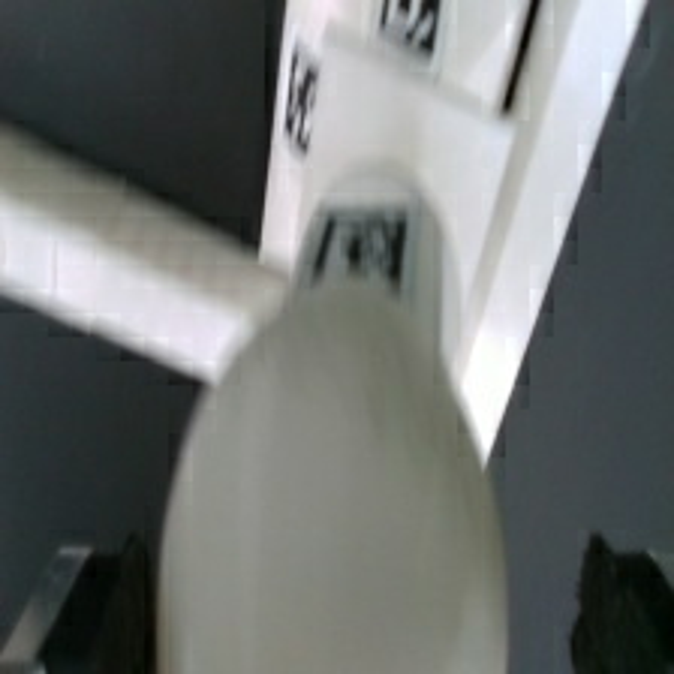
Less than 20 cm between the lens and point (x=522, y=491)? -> No.
